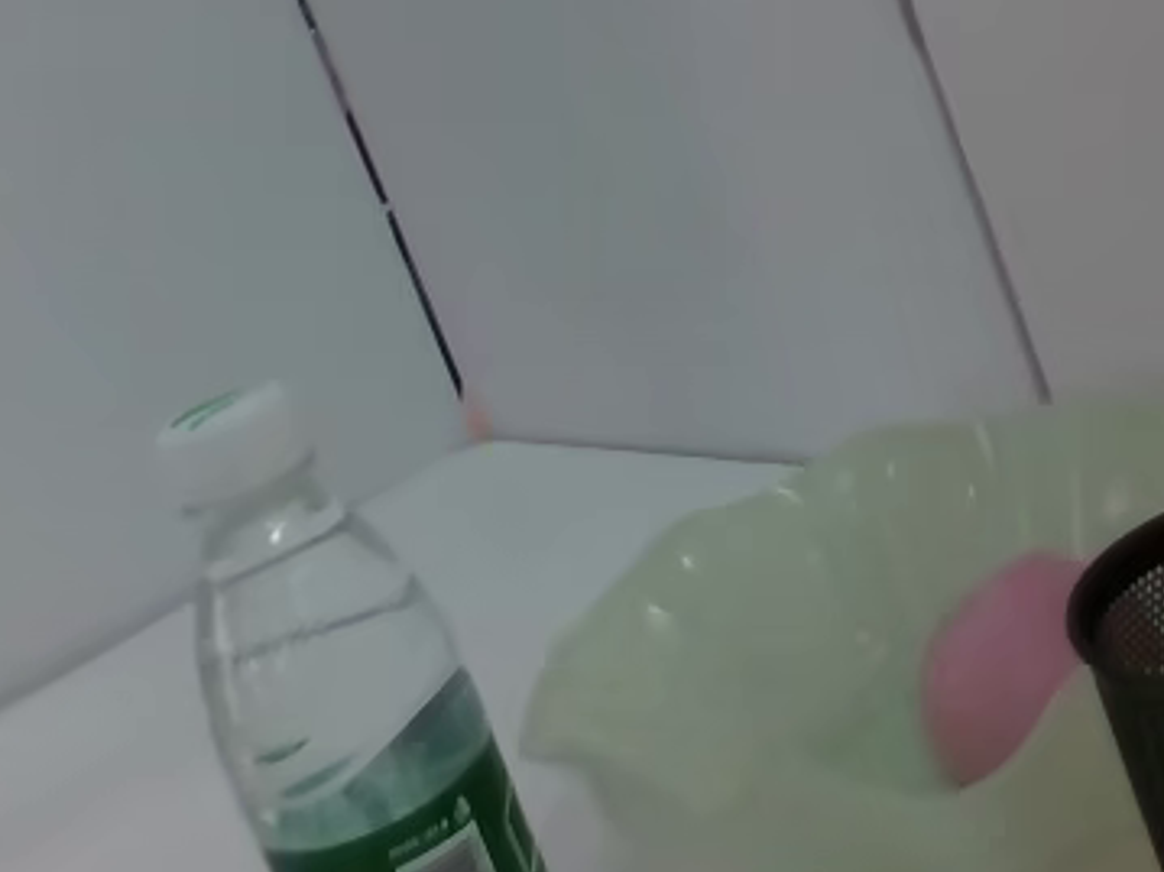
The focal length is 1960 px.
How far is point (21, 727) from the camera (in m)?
0.841
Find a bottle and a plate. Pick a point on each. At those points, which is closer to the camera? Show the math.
Bottle: at (332, 695), depth ≈ 43.9 cm
Plate: at (808, 630), depth ≈ 59.1 cm
Depths: 43.9 < 59.1
Closer: bottle
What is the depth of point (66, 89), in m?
0.906
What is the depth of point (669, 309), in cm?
82.9
